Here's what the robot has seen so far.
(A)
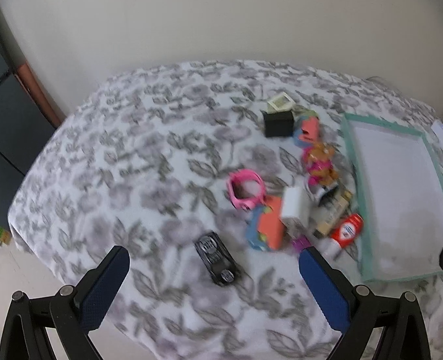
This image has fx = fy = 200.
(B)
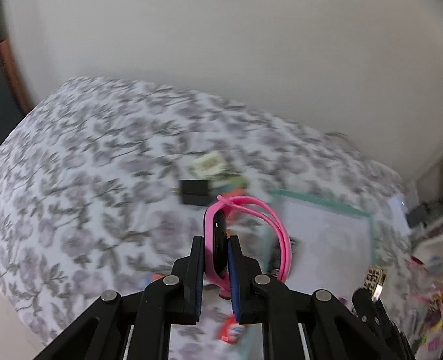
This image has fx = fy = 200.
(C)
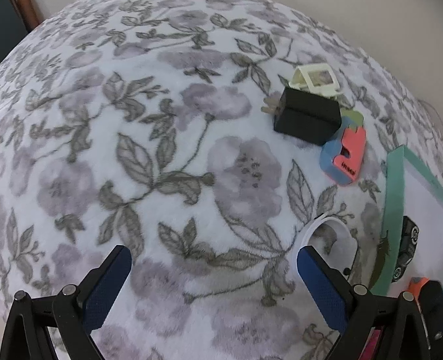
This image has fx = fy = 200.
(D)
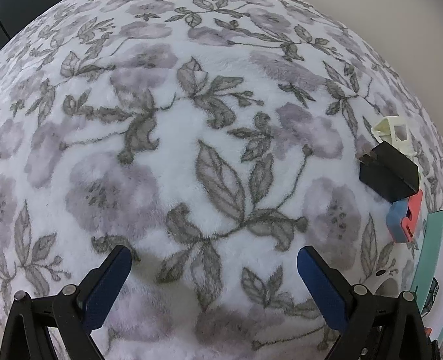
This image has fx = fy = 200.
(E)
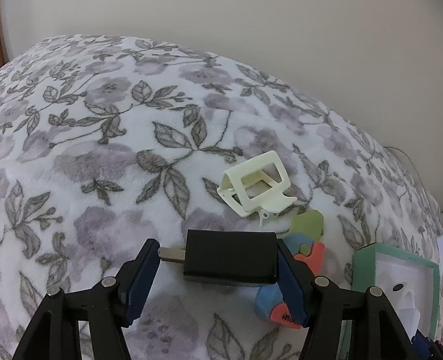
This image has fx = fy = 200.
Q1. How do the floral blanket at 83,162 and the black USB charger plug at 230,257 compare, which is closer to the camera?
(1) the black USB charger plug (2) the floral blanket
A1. 1

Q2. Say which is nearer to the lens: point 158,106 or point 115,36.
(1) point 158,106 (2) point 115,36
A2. 1

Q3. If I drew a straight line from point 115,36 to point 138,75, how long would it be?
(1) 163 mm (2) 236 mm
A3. 2

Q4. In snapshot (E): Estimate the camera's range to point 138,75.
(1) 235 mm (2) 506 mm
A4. 1

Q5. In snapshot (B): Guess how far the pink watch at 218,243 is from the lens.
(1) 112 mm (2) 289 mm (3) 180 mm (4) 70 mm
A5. 1

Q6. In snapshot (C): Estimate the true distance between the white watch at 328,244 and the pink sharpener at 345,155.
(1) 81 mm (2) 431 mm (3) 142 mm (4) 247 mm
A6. 1

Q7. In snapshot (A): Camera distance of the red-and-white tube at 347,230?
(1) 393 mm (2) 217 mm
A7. 2

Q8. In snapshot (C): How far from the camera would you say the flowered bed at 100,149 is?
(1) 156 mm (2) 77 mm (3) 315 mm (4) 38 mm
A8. 1

